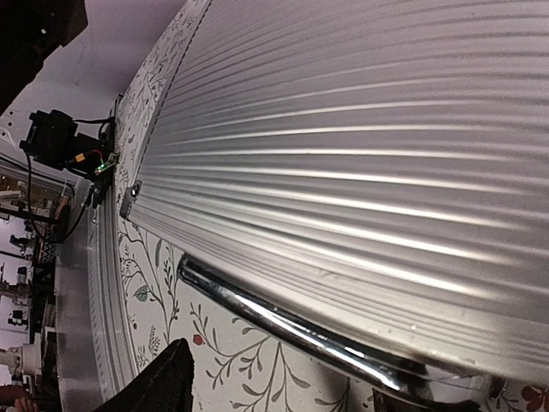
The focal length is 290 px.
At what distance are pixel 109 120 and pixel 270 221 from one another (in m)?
0.544

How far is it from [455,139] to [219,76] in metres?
0.084

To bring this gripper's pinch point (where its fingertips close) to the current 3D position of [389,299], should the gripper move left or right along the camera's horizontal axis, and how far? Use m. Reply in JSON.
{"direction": "right", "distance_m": 0.016}

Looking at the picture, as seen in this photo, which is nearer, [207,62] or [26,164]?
[207,62]

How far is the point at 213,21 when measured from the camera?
124 millimetres

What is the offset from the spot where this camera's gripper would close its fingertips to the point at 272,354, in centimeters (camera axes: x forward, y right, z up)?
(3.2, -0.3, -1.8)

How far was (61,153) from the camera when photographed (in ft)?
1.230

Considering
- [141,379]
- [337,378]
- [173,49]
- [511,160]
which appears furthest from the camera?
[173,49]

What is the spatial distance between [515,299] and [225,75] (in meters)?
0.101

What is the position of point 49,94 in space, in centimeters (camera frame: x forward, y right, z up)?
(50.2, -52.4, 25.3)

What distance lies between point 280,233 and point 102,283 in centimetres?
34.8

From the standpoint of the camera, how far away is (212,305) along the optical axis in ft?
0.532

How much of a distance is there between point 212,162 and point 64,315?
0.638 m

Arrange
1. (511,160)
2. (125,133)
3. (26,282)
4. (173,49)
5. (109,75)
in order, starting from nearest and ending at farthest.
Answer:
(511,160)
(173,49)
(125,133)
(109,75)
(26,282)

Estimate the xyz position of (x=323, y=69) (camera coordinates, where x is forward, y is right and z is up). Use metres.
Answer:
(0.063, 0.011, 0.032)

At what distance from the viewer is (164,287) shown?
0.204 meters

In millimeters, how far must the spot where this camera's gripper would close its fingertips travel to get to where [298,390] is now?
35

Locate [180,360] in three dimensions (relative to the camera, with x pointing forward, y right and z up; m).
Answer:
(0.082, -0.031, -0.051)

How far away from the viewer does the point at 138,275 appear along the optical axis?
24.3 centimetres

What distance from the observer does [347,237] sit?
0.160ft

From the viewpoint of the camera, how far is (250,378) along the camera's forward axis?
5.09 inches

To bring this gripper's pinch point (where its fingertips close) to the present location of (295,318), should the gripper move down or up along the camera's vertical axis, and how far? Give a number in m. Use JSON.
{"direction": "up", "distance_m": 0.030}

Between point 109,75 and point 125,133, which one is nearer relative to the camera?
point 125,133

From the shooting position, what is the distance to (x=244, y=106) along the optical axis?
80 millimetres

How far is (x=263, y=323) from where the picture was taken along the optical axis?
0.202ft

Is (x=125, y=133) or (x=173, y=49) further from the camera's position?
(x=125, y=133)
